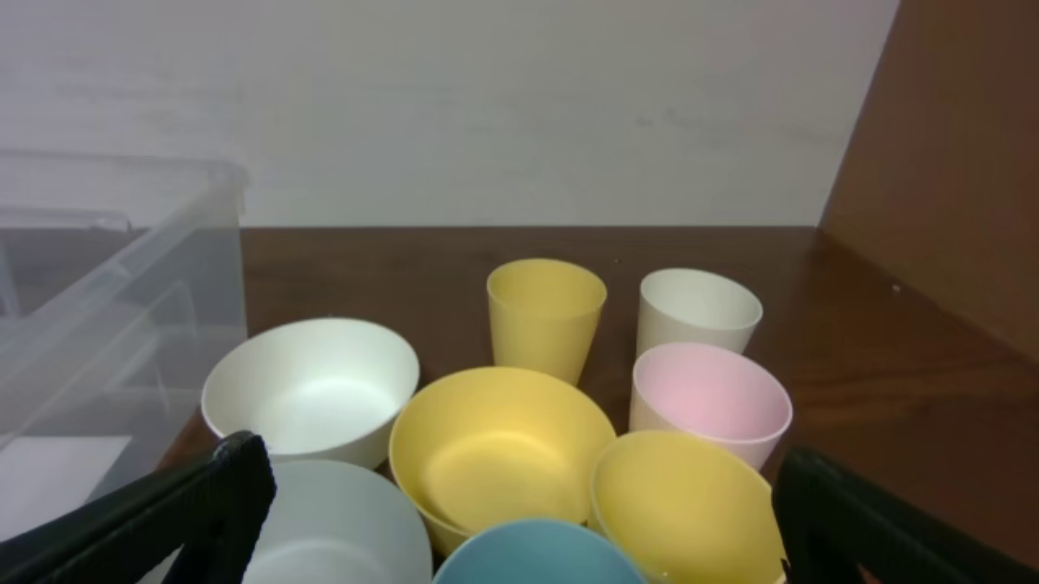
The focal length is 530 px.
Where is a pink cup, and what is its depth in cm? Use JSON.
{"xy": [708, 395], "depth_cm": 30.7}
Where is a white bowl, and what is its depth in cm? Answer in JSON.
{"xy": [312, 386], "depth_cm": 35.7}
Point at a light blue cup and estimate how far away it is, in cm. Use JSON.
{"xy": [531, 550], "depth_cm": 19.4}
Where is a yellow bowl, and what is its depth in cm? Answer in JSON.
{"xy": [499, 437], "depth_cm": 33.3}
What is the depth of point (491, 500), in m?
0.30
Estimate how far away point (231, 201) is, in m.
0.34
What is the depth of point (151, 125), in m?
0.52
